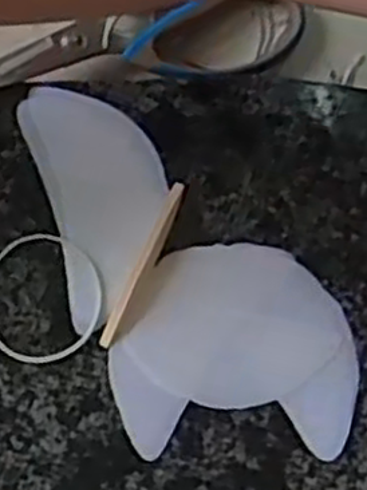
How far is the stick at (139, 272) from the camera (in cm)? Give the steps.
Edge pixels: (183, 183), (104, 348)
True size ~ 8.4 cm
Size in pixels = sqrt((183 - 104)**2 + (348 - 183)**2) = 183 px
Focal length ~ 930 px
Depth = focal length * true size / size in pixels = 930 * 8.4 / 183 = 42.7 cm
